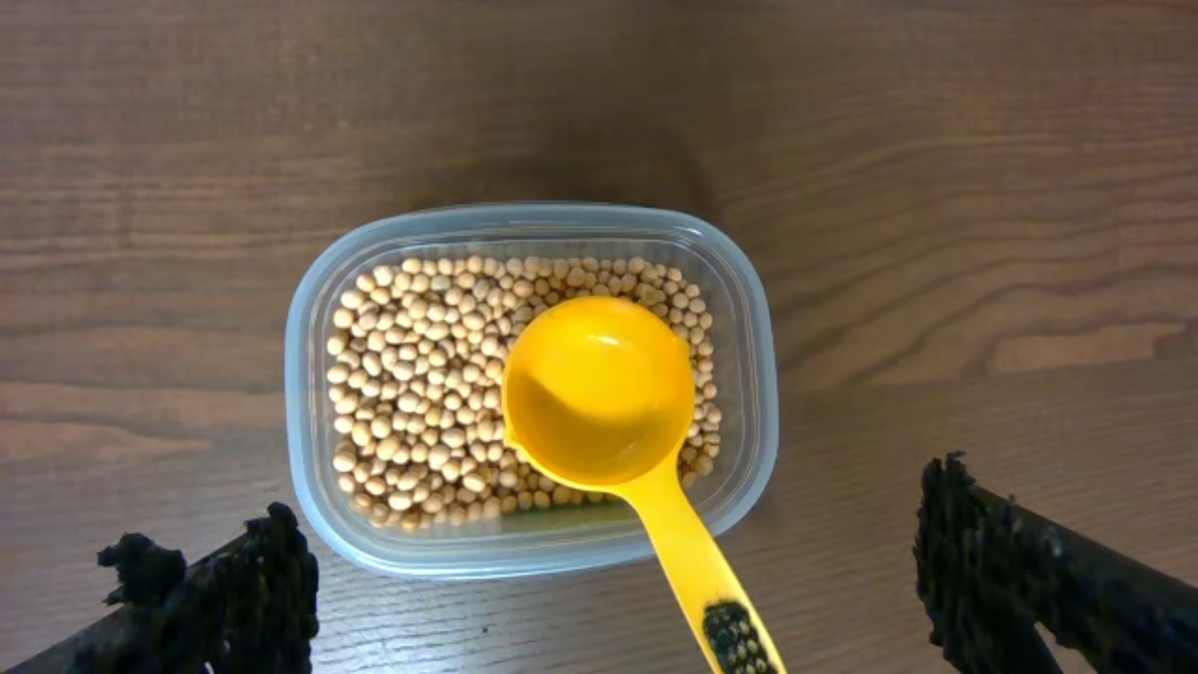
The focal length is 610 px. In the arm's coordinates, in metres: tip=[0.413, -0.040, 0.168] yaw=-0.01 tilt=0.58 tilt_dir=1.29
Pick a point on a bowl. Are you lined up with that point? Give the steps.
Bowl: at (543, 542)
Going straight down, the gripper lands at: (533, 474)
Gap right in the image ~ 0.002 m
Gap up in the image ~ -0.021 m
Image right, in the arm's axes = (cos(yaw), sin(yaw)) = (cos(-0.01), sin(-0.01)) = (1.000, -0.010)
Image up, in the arm's axes = (-sin(yaw), cos(yaw)) = (0.010, 1.000)
Move = gap right * image right + gap up * image up = 0.002 * (1.000, -0.010) + (-0.021) * (0.010, 1.000) = (0.002, -0.021) m
New position = tip + move = (0.413, -0.040) + (0.002, -0.021) = (0.415, -0.061) m
Length of the move = sqrt(0.002**2 + (-0.021)**2) = 0.021 m
Lined up (within 0.02 m)? 0.021 >= 0.02, so no
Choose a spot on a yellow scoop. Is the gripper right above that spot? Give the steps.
Yellow scoop: at (596, 375)
Going straight down, the gripper lands at: (533, 474)
Gap right in the image ~ 0.020 m
Gap up in the image ~ 0.035 m
Image right, in the arm's axes = (cos(yaw), sin(yaw)) = (cos(-0.01), sin(-0.01)) = (1.000, -0.010)
Image up, in the arm's axes = (-sin(yaw), cos(yaw)) = (0.010, 1.000)
Move = gap right * image right + gap up * image up = 0.020 * (1.000, -0.010) + 0.035 * (0.010, 1.000) = (0.020, 0.035) m
New position = tip + move = (0.413, -0.040) + (0.020, 0.035) = (0.433, -0.005) m
Length of the move = sqrt(0.020**2 + 0.035**2) = 0.040 m
Lined up (within 0.02 m)? 0.040 >= 0.02, so no
